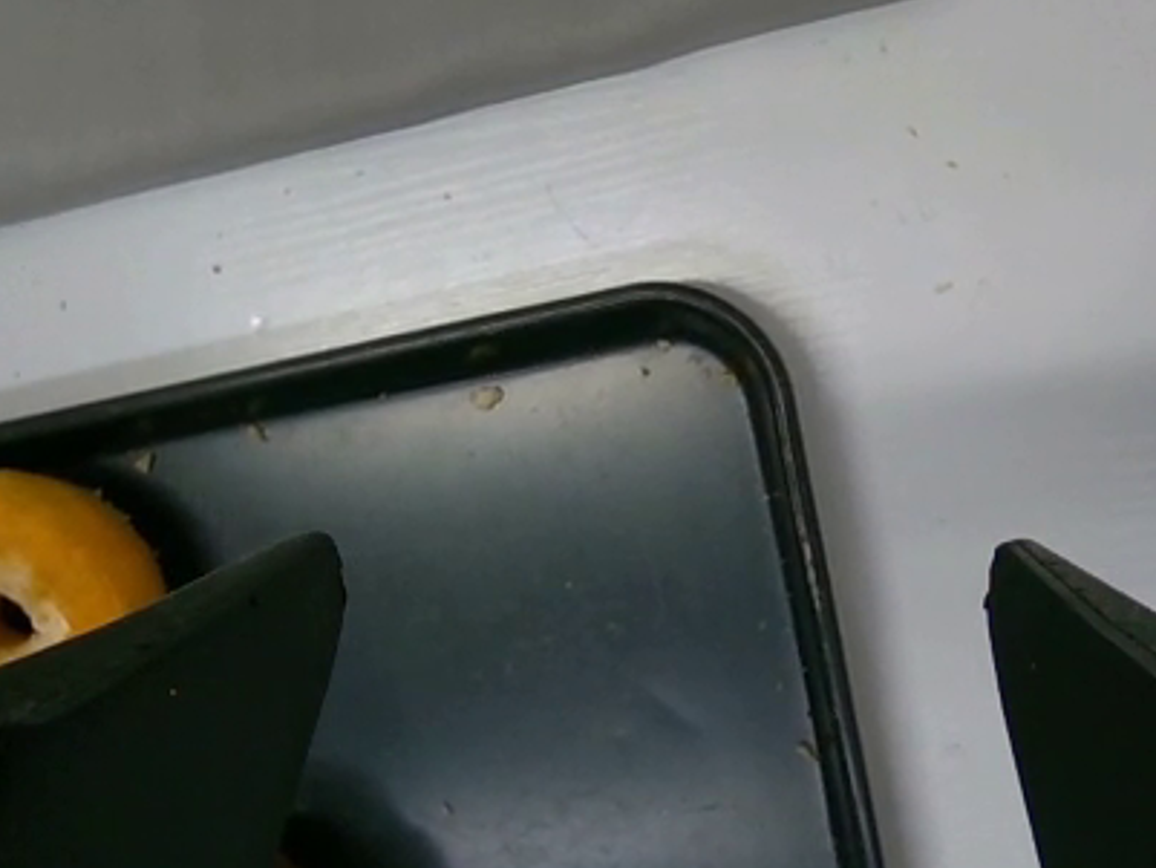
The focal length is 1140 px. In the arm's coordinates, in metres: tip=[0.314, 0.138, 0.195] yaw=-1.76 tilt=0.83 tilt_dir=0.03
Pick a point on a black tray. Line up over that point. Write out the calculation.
Black tray: at (583, 829)
Where the gripper would land: (828, 445)
Offset right in the picture ≈ -0.073 m
Offset up in the picture ≈ -0.120 m
Picture right, in the arm's axes = (cos(yaw), sin(yaw)) = (cos(-1.76), sin(-1.76)) = (-0.188, -0.982)
Picture up, in the arm's axes = (-sin(yaw), cos(yaw)) = (0.982, -0.188)
Move = offset right × picture right + offset up × picture up = -0.073 × (-0.188, -0.982) + (-0.120) × (0.982, -0.188) = (-0.104, 0.094) m
Target = tip + move = (0.314, 0.138) + (-0.104, 0.094) = (0.210, 0.232) m
Length of the move = √((-0.104)² + 0.094²) = 0.140 m
Lined up before moving (within 0.02 m)? 0.140 ≥ 0.02, so no
